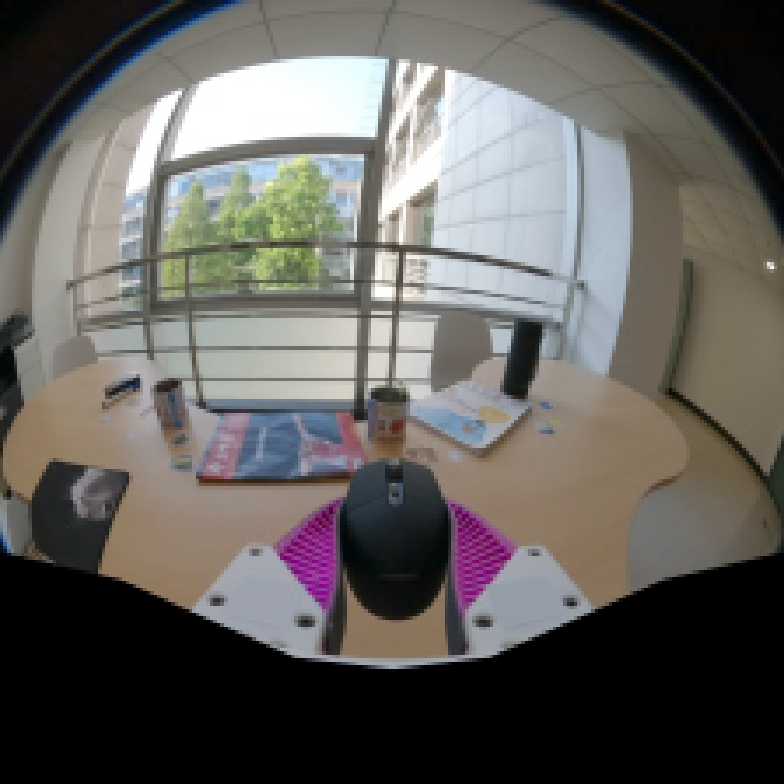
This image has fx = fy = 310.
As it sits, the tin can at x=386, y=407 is 0.08 m tall.
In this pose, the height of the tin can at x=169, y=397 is 0.08 m.
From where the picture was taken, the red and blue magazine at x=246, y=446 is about 0.49 m away.
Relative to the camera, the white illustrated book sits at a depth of 0.66 m.
